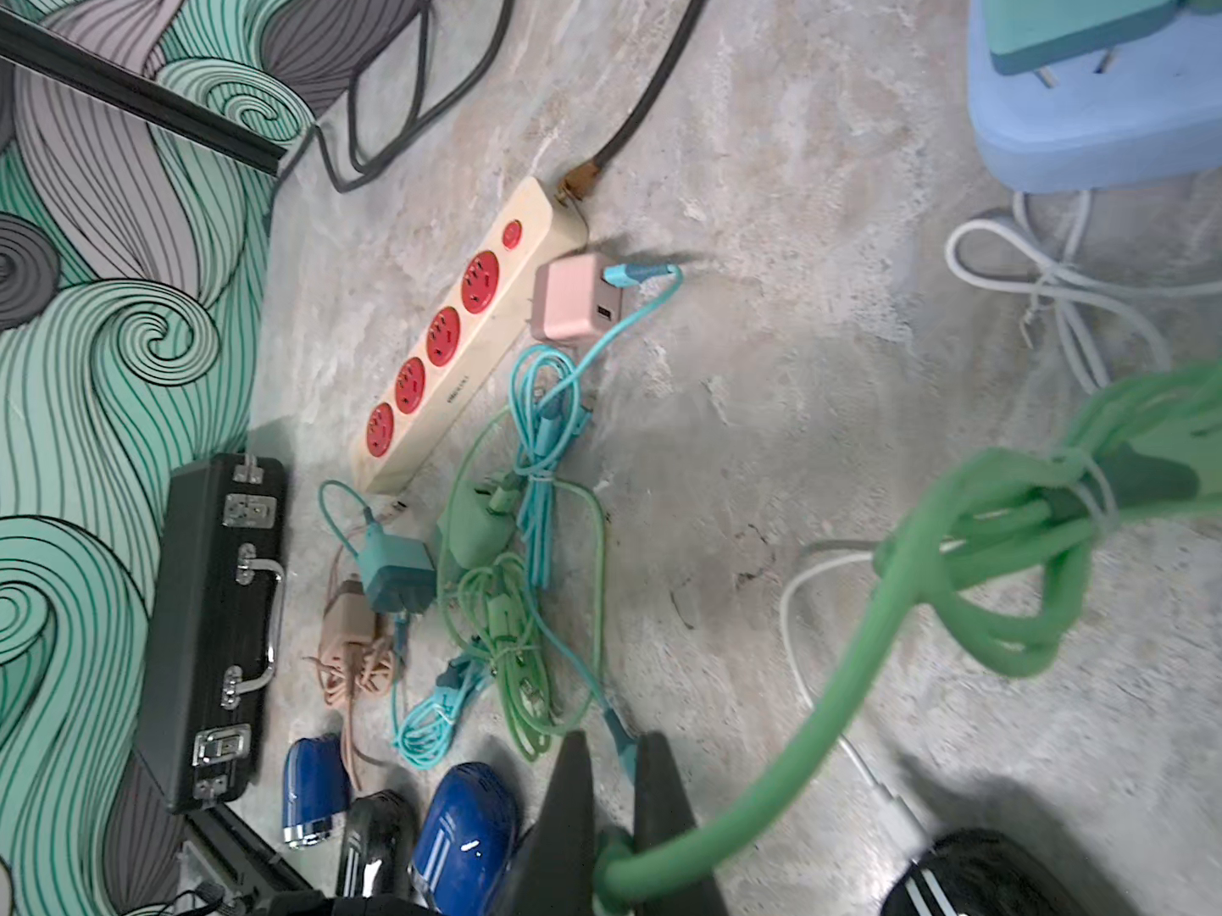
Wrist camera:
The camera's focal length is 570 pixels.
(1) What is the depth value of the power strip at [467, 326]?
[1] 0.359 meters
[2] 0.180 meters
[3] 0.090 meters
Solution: 1
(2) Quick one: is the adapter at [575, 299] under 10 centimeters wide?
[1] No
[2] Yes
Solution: 2
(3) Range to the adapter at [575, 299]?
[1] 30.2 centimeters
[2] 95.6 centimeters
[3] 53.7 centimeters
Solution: 1
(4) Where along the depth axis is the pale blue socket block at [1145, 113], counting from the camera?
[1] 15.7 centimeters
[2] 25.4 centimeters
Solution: 1
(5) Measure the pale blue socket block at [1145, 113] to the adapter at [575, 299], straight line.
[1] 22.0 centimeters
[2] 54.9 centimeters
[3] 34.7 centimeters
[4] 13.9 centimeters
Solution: 1
